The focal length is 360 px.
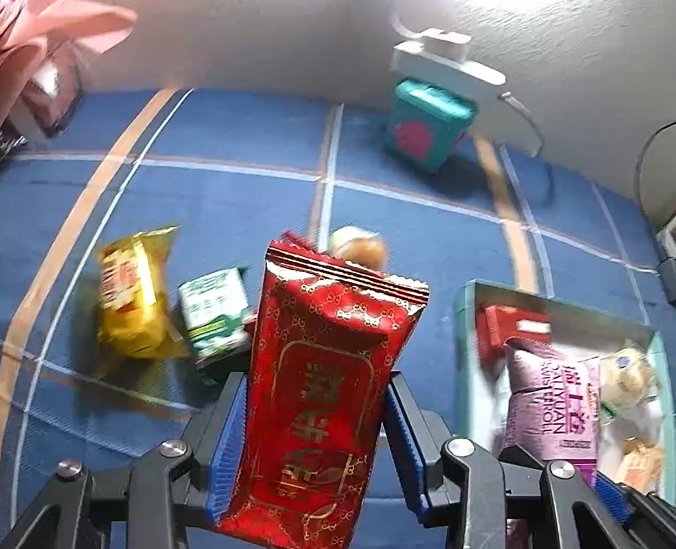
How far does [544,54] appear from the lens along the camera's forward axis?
1.094ft

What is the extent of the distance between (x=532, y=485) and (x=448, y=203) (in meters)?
0.33

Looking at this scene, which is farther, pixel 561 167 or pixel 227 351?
pixel 561 167

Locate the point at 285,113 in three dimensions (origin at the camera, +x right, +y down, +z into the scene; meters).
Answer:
(-0.061, -0.195, 0.395)

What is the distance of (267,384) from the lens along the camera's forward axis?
0.11 metres

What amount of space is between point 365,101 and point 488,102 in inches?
6.68

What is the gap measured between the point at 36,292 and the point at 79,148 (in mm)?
198

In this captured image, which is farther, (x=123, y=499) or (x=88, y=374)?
(x=88, y=374)

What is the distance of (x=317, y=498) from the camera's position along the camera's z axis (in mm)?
103

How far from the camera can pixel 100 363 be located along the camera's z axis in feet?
0.68

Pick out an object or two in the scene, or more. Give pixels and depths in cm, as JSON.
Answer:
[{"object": "green biscuit pack", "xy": [216, 315], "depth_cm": 22.0}, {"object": "yellow packet", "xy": [129, 292], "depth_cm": 19.6}]

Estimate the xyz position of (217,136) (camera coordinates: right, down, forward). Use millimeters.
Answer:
(-129, -153, 355)

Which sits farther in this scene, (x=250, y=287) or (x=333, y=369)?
(x=250, y=287)

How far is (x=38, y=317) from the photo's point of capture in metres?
0.21

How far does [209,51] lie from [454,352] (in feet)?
1.42

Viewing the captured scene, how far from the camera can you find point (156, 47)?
347 millimetres

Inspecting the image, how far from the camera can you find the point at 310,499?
0.337 ft

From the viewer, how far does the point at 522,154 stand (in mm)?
462
